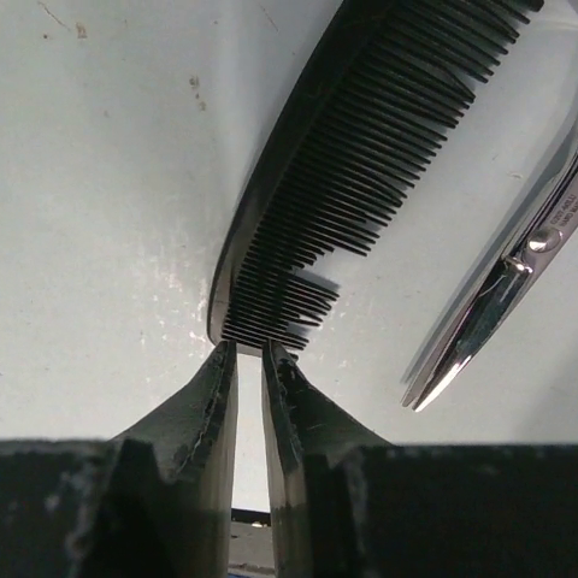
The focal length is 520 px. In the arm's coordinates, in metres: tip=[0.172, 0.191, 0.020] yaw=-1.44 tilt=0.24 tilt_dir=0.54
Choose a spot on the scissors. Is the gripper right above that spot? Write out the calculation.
Scissors: at (549, 213)
Where the gripper would land: (251, 332)
Error right in the picture ≈ 0.072 m
Error up in the picture ≈ 0.044 m
Picture right, in the arm's axes = (cos(yaw), sin(yaw)) = (cos(-1.44), sin(-1.44)) = (0.130, -0.991)
Picture up, in the arm's axes = (-sin(yaw), cos(yaw)) = (0.991, 0.130)
Move = error right * picture right + error up * picture up = 0.072 * (0.130, -0.991) + 0.044 * (0.991, 0.130) = (0.053, -0.066) m
Target = tip + move = (0.172, 0.191) + (0.053, -0.066) = (0.225, 0.125) m
Distance to move = sqrt(0.053^2 + (-0.066)^2) = 0.085 m
Lined up (within 0.02 m)? 0.085 >= 0.02, so no
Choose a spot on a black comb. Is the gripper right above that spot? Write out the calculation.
Black comb: at (405, 53)
Where the gripper would land: (251, 332)
Error right in the picture ≈ 0.031 m
Error up in the picture ≈ 0.080 m
Picture right, in the arm's axes = (cos(yaw), sin(yaw)) = (cos(-1.44), sin(-1.44)) = (0.130, -0.991)
Picture up, in the arm's axes = (-sin(yaw), cos(yaw)) = (0.991, 0.130)
Move = error right * picture right + error up * picture up = 0.031 * (0.130, -0.991) + 0.080 * (0.991, 0.130) = (0.083, -0.020) m
Target = tip + move = (0.172, 0.191) + (0.083, -0.020) = (0.255, 0.171) m
Distance to move = sqrt(0.083^2 + (-0.020)^2) = 0.085 m
Lined up (within 0.02 m)? 0.085 >= 0.02, so no
